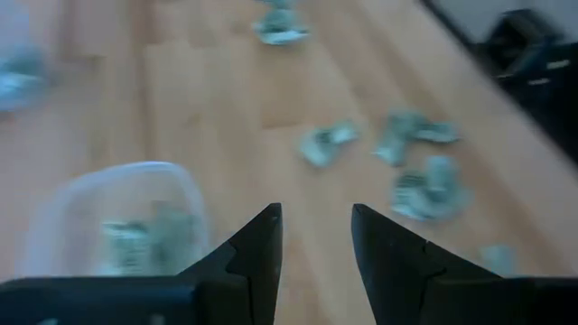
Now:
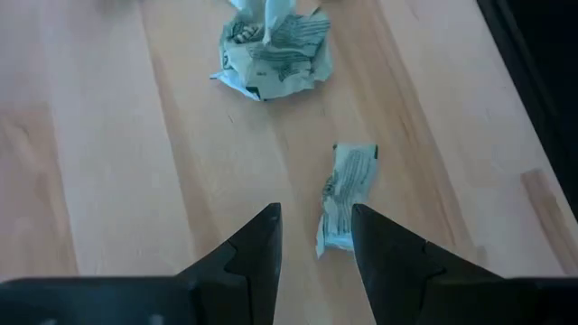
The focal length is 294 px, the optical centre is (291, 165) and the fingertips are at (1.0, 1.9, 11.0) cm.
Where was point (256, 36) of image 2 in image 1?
[420, 180]
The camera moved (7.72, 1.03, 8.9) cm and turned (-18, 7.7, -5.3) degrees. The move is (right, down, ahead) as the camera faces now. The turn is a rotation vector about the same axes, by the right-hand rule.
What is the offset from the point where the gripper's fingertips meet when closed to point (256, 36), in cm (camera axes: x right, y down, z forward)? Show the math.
In image 1: (420, 180)
Lens distortion: small
Without the rotation = (420, 180) rotated by (18, -7.7, 5.3) degrees = (380, 97)
Disparity in x = 380 - 256 = 124 px
Pixels from centre = 380 - 291 = 89 px
Depth = (focal length * move right - pixels from centre * move ahead) / disparity = (294 * 7.72 - 89 * 8.9) / 124 = (2269.68 - 792.1) / 124 = 1477.58 / 124 = 11.9 cm
Right of the camera = (x - centre x) * depth / focal length = (256 - 291) * 11.9 / 294 = -1.4 cm
Down from the camera = (y - centre y) * depth / focal length = (36 - 165) * 11.9 / 294 = -5.2 cm
Offset = (right, down, depth) - fingertips = (-1.4, -5.2, 11.9) - (1.0, 1.9, 11.0) = (-2.4, -7.1, 0.9) cm
Is that point where the fingertips would close? no
